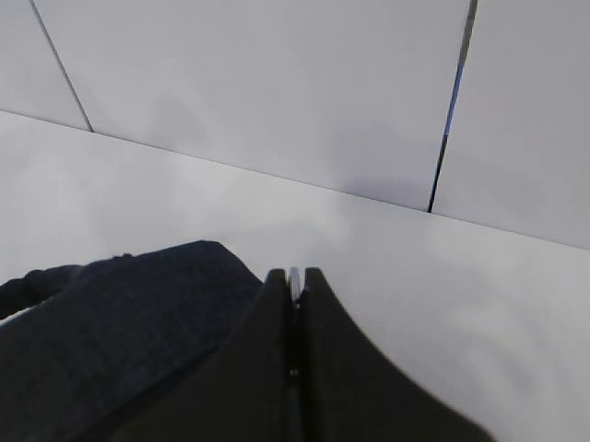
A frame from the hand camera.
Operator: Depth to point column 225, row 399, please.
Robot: 2.6 inches.
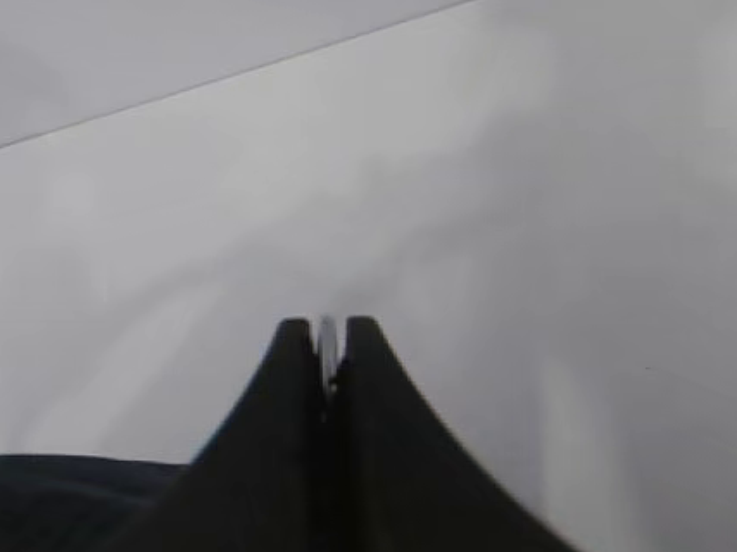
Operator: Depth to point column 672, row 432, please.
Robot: 11.4 inches.
